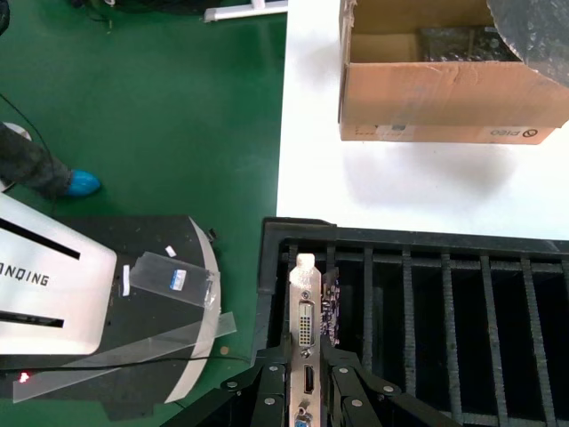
I'd like the distance from the camera to pixel (x=554, y=413). Reply in plain English.
Answer: Somewhere near 0.31 meters.
Not the pixel distance, the real one: how far is pixel (x=167, y=35) from pixel (x=194, y=171)? Reply in plain English.
Answer: Best guess: 0.78 meters.
How far does the camera sit from pixel (x=185, y=47)? Reply in plain English.
Answer: Approximately 1.61 meters.
How far away does pixel (x=159, y=67) sit from the point where this was shot? Reply in plain English.
Answer: 1.58 meters.
If I drew a straight line from pixel (x=100, y=197) to pixel (x=185, y=47), how long would it be? Reply in plain English.
Answer: About 0.80 meters apart.
depth of pixel (x=100, y=197)
Reply in plain English.
Answer: Around 1.35 meters.
